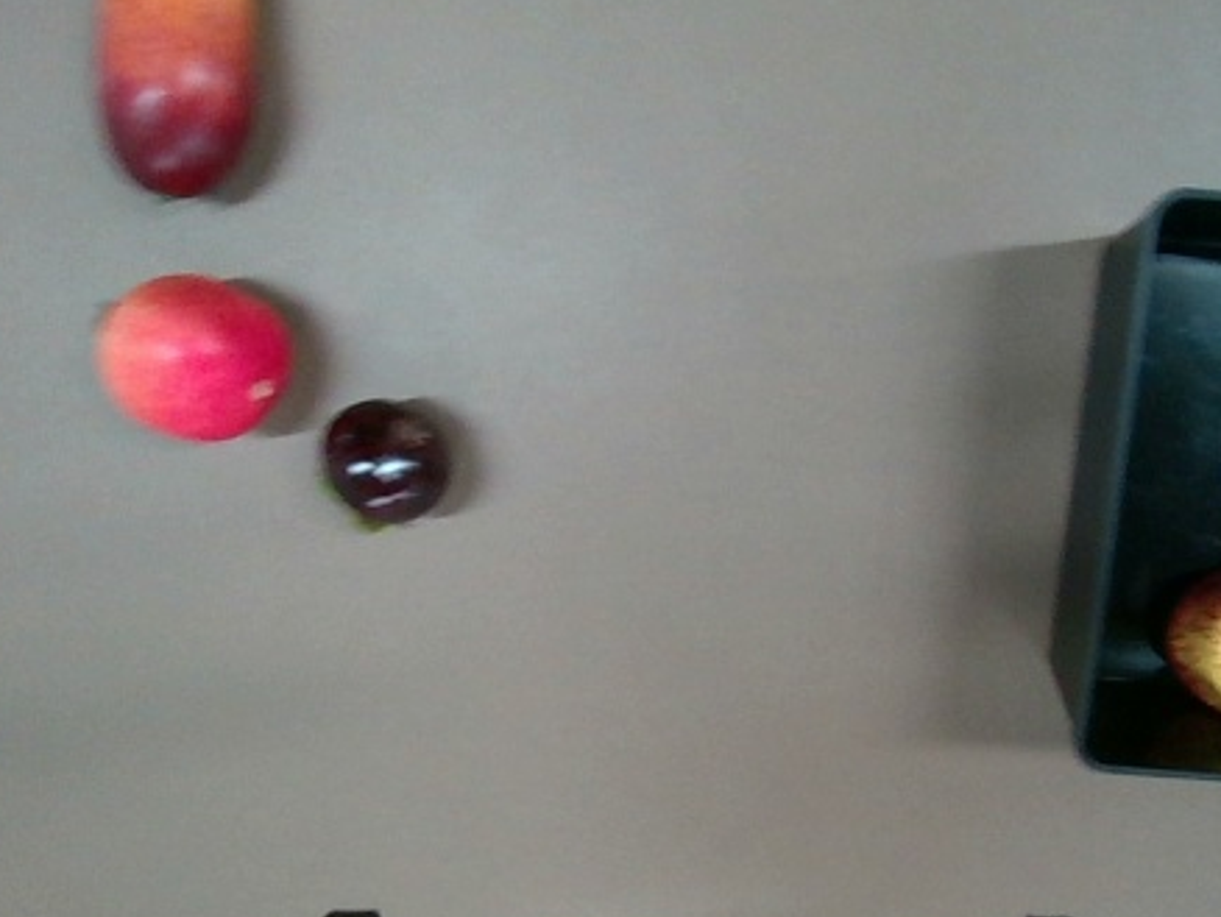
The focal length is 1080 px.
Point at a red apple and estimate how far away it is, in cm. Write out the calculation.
Pixel: (193, 355)
Opposite edges: (157, 427), (228, 285)
Size in the image = √((228 − 157)² + (427 − 285)²) = 159 px
Real size ≈ 7.3 cm
Depth = focal length × real size / size in the image = 1080 × 7.3 / 159 = 49.6 cm
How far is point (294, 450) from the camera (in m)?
0.555
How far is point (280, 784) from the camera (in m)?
0.600
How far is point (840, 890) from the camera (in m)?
0.600
